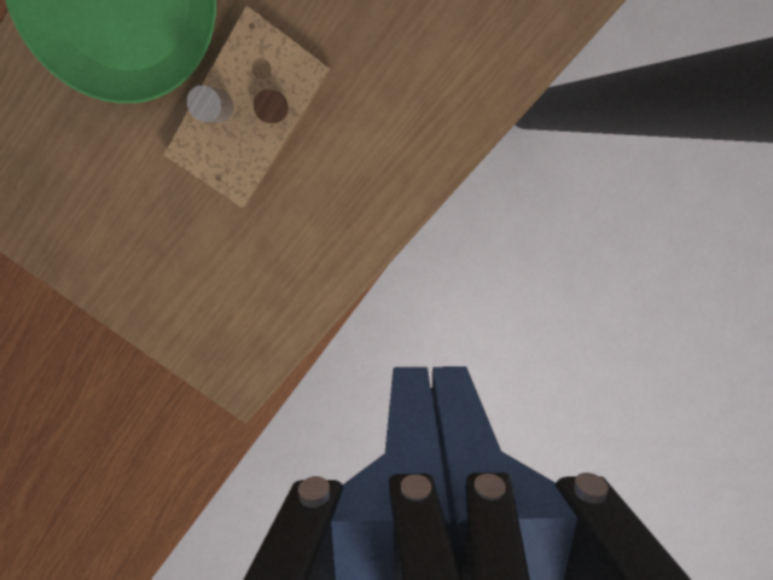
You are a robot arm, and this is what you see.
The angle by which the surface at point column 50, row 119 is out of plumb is 90°.
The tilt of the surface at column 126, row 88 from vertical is 62°.
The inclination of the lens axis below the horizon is 72°.
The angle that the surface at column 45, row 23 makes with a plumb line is 65°.
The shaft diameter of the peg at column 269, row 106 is 2.5 centimeters.
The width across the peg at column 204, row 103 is 2.5 centimeters.
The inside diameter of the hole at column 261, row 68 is 1.5 centimeters.
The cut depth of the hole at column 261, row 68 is 0.6 centimeters.
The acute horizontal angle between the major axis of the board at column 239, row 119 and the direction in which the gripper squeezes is 54°.
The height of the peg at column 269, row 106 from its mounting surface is 1.1 centimeters.
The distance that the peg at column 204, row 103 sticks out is 3.1 centimeters.
